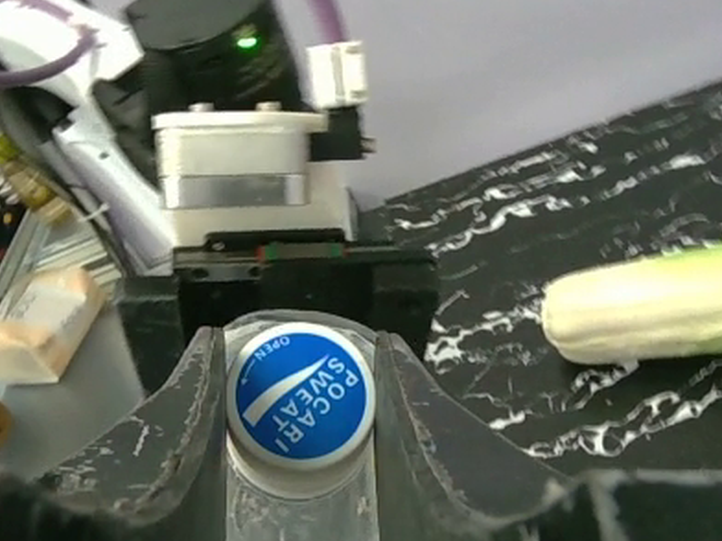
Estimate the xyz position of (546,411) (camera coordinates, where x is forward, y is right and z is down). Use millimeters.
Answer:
(568, 142, 109)

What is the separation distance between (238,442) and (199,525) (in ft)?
0.11

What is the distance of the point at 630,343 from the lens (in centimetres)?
53.1

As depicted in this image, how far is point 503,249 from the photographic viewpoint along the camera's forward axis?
716 mm

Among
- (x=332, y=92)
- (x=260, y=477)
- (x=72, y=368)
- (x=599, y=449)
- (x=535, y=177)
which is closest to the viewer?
(x=260, y=477)

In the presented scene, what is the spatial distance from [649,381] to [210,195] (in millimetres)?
451

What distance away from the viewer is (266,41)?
265 millimetres

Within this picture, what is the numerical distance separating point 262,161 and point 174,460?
12.7 centimetres

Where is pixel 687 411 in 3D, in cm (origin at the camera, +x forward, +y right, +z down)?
(52.6, 23.2, 10.0)

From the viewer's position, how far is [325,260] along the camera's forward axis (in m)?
0.24

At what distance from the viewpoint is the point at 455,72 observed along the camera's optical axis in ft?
2.63

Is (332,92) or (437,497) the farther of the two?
(332,92)

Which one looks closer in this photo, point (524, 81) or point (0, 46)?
point (0, 46)

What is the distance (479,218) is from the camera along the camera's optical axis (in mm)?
763

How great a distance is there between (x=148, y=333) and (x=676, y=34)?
734 millimetres

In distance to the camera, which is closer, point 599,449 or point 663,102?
point 599,449

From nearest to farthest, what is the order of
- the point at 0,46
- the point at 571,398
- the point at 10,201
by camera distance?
the point at 0,46 < the point at 571,398 < the point at 10,201

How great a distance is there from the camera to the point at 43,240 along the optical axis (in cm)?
111.7

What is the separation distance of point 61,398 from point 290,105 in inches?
25.39

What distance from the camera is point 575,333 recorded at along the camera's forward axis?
54.5cm

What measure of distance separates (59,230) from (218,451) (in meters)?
1.13

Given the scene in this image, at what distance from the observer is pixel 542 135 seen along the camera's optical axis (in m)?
0.82

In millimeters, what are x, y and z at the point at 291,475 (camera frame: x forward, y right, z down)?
(131, -13, 37)
